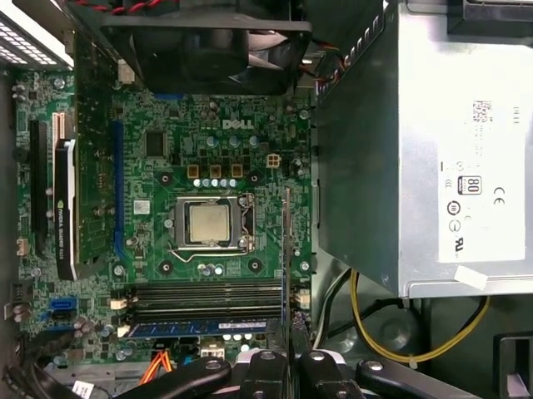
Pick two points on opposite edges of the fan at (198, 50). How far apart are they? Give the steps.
Actual size ~ 9.6 cm
Endpoints: (116, 50), (305, 50)
Size in pixels = 305 - 116 = 189 px
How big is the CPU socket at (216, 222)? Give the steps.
Actual size ~ 6.7 cm
Endpoints: (173, 222), (254, 222)
Size in pixels = 254 - 173 = 81 px
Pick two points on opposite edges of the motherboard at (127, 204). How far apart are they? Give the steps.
Actual size ~ 24.3 cm
Endpoints: (18, 203), (311, 208)
Size in pixels = sqrt((311 - 18)**2 + (208 - 203)**2) = 293 px
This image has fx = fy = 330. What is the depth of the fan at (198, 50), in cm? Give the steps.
Depth = focal length * actual size / size in pixels = 330 * 9.6 / 189 = 16.8 cm
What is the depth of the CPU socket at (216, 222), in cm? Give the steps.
Depth = focal length * actual size / size in pixels = 330 * 6.7 / 81 = 27.3 cm
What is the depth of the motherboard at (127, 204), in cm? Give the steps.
Depth = focal length * actual size / size in pixels = 330 * 24.3 / 293 = 27.4 cm
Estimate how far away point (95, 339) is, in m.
0.27
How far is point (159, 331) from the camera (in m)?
0.26
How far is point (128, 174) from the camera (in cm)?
27.5
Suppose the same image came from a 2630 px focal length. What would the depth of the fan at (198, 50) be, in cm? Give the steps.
Depth = focal length * actual size / size in pixels = 2630 * 9.6 / 189 = 133.6 cm
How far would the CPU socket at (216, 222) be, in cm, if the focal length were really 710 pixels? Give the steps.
Depth = focal length * actual size / size in pixels = 710 * 6.7 / 81 = 58.7 cm
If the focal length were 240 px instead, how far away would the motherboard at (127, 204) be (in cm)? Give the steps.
Depth = focal length * actual size / size in pixels = 240 * 24.3 / 293 = 19.9 cm
